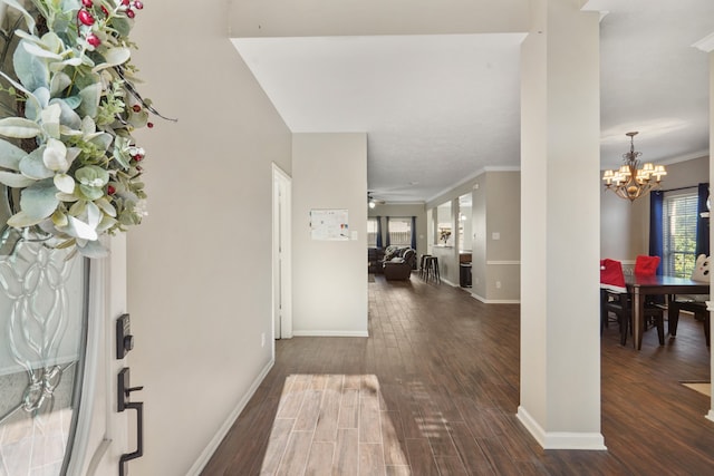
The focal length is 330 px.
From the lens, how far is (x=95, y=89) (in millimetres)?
561

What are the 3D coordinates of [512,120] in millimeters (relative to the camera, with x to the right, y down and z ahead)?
(1821, -1371, 3824)

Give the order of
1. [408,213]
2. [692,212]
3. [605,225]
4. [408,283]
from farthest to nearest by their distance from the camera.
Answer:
[408,213] → [408,283] → [605,225] → [692,212]

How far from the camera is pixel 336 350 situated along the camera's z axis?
368cm

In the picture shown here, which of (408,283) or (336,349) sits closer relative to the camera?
(336,349)

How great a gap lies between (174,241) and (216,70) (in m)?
1.16

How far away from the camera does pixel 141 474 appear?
1331 mm

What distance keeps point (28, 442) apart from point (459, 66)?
3.00 m

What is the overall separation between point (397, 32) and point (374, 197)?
29.6ft

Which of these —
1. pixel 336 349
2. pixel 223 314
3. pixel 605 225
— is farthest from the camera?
pixel 605 225

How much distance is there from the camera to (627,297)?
150 inches

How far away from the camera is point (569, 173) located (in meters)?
1.98

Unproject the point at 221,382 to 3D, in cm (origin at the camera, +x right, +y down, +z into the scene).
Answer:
(-87, 93, 209)

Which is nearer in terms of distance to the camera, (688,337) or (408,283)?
(688,337)

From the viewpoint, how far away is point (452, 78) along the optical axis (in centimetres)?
279

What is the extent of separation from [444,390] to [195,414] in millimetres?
1892

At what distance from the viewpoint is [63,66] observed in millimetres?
523

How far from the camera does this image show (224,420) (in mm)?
2127

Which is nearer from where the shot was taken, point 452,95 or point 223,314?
point 223,314

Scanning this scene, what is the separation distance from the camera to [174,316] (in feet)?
5.14

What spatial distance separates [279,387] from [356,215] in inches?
87.4

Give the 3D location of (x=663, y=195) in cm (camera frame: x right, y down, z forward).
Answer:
(557, -77, 595)

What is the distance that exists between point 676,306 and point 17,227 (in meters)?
5.75
